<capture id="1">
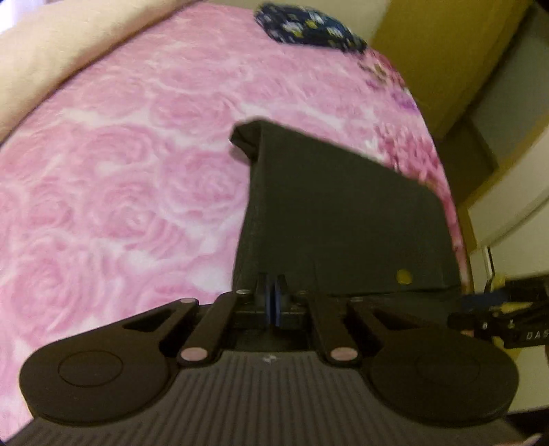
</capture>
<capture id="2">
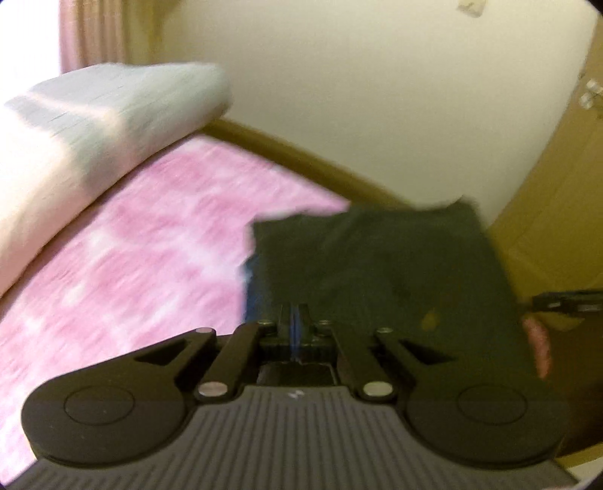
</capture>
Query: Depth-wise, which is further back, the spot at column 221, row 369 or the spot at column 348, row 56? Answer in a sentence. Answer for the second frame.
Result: For the spot at column 221, row 369 versus the spot at column 348, row 56, the deeper object is the spot at column 348, row 56.
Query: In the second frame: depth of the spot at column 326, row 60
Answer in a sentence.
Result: Measured from the camera, the spot at column 326, row 60 is 44.3 in away.
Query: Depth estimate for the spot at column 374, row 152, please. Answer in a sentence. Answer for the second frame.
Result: In camera coordinates, the spot at column 374, row 152 has a depth of 51.8 in.
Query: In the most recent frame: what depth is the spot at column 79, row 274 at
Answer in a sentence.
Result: The range from the camera to the spot at column 79, row 274 is 11.7 in.
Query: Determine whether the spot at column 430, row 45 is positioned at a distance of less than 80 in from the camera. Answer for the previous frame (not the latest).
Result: yep
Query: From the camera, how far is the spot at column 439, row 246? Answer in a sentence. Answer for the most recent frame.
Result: From the lens, the spot at column 439, row 246 is about 10.0 in away.
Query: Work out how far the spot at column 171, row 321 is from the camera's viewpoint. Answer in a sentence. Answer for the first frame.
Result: The distance between the lens and the spot at column 171, row 321 is 3.0 in.
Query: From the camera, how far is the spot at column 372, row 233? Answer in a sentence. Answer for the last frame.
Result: Measured from the camera, the spot at column 372, row 233 is 9.5 in away.
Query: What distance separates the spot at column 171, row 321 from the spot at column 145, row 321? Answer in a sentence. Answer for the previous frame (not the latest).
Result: The direct distance between the spot at column 171, row 321 and the spot at column 145, row 321 works out to 0.4 in.
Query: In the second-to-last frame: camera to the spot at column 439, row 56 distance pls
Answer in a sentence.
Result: Relative to the camera, the spot at column 439, row 56 sits at a depth of 43.6 in.
